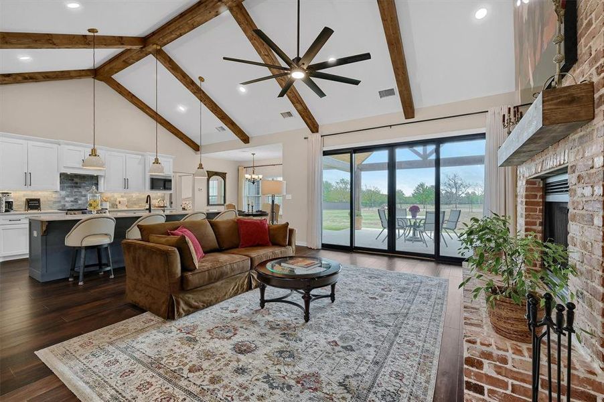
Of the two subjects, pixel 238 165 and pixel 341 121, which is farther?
pixel 238 165

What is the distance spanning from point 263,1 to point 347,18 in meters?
1.33

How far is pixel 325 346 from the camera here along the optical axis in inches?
87.2

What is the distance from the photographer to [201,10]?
4.29 meters

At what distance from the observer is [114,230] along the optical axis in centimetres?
432

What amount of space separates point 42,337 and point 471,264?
11.4 ft

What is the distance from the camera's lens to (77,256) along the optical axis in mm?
4336

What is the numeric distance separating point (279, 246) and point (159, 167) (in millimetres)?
3254

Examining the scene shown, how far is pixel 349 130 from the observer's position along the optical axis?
6055mm

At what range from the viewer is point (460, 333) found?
246 centimetres

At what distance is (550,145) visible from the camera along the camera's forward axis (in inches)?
82.6

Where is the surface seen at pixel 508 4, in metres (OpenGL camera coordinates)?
(2.58, 2.45, -3.43)

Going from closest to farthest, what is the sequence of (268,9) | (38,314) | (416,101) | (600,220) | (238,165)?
(600,220) < (38,314) < (268,9) < (416,101) < (238,165)

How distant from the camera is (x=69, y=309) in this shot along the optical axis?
9.66 ft

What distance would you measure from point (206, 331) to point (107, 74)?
6760 millimetres

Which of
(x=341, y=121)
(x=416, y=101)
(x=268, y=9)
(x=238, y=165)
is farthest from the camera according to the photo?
(x=238, y=165)

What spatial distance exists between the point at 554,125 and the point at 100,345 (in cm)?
342

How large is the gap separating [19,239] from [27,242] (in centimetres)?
13

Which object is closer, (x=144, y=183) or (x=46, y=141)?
(x=46, y=141)

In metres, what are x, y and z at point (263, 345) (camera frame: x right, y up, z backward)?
(-0.31, -1.17, -2.22)

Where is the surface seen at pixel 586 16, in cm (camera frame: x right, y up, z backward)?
(149, 96, -143)

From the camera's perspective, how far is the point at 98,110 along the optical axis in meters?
6.79

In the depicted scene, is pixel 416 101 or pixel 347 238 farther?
pixel 347 238
